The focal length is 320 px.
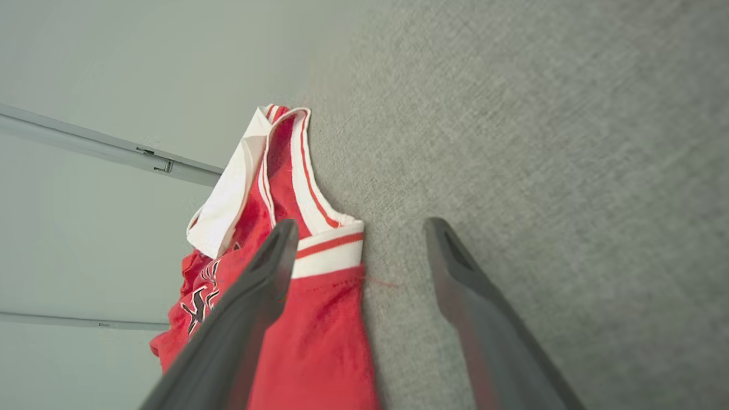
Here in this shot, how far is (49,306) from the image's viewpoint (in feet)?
3.141

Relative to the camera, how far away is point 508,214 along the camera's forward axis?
9.6 cm

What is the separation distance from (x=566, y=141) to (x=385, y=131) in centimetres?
7.9

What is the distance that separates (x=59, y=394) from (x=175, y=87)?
1.159m

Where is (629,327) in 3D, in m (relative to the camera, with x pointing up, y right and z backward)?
(-0.026, 0.057, -0.070)

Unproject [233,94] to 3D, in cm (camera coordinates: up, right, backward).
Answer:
(21.1, -25.0, -59.8)

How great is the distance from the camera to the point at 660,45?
0.252 feet

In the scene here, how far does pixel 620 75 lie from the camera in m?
0.082

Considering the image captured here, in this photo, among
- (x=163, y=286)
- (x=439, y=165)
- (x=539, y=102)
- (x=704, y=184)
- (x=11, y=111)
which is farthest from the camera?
(x=163, y=286)

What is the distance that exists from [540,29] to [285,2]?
510 millimetres

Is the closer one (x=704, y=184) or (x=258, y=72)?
(x=704, y=184)

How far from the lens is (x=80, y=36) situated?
1.516ft

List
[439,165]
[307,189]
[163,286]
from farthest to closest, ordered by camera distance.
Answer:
[163,286] → [307,189] → [439,165]

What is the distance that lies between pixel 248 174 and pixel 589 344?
8.80 inches

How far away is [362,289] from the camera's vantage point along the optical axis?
0.135 m

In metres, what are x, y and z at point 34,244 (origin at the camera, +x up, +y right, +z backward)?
(-0.101, -0.847, -0.754)

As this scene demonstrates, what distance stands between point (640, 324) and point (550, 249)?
24 mm

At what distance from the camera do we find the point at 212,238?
0.857 feet

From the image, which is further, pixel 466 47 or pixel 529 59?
pixel 466 47

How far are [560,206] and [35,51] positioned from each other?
0.729 m

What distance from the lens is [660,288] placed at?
2.66 inches

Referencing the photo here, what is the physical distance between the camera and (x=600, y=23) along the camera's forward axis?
0.089 meters

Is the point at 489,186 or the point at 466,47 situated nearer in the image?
the point at 489,186
